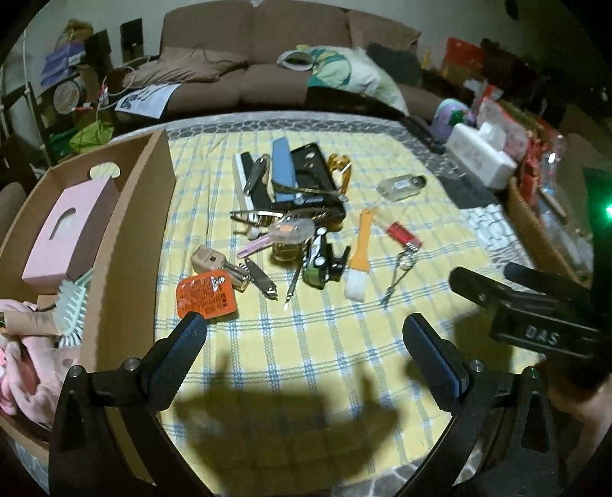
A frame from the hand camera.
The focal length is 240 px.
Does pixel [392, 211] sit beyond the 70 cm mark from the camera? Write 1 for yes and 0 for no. 0
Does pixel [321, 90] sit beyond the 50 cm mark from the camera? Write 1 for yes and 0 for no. 1
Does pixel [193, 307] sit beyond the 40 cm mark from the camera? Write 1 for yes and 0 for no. 0
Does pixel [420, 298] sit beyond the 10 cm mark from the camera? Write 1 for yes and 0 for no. 1
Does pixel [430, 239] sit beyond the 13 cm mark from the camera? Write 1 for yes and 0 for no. 1
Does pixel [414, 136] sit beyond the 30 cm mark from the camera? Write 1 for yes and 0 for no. 1
